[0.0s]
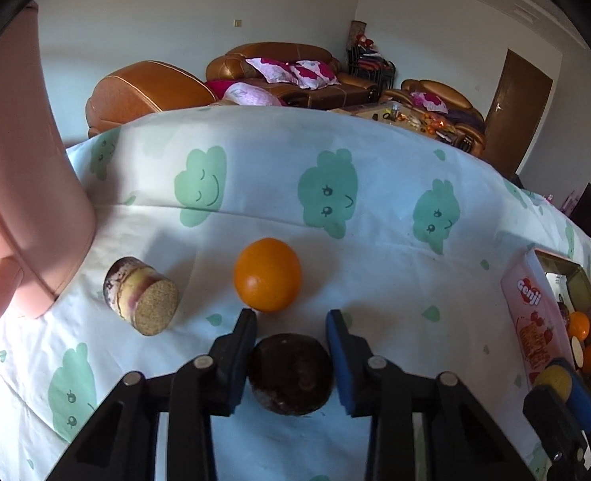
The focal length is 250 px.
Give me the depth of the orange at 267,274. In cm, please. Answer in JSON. {"result_cm": 11.2}
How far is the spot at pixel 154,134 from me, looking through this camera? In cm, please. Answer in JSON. {"result_cm": 16.0}
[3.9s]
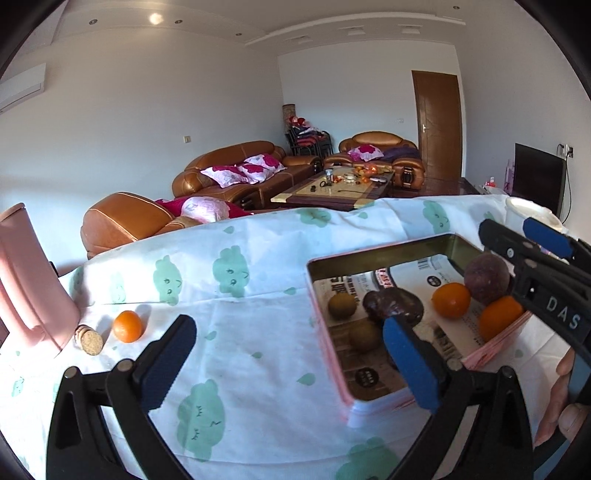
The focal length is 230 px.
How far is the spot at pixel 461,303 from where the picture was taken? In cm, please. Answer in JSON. {"result_cm": 15.7}
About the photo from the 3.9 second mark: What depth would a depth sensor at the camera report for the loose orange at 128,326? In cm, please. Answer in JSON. {"result_cm": 19.1}
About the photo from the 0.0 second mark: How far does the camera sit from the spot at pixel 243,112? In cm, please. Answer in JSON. {"result_cm": 17.2}
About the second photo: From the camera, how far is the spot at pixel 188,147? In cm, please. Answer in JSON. {"result_cm": 237.8}
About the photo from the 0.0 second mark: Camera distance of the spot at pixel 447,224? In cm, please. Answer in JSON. {"result_cm": 17.4}
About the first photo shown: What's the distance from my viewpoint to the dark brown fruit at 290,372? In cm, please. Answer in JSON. {"result_cm": 8.3}
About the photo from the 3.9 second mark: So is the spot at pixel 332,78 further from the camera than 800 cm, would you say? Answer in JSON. {"result": false}
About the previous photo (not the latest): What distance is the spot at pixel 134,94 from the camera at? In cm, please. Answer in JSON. {"result_cm": 67.6}
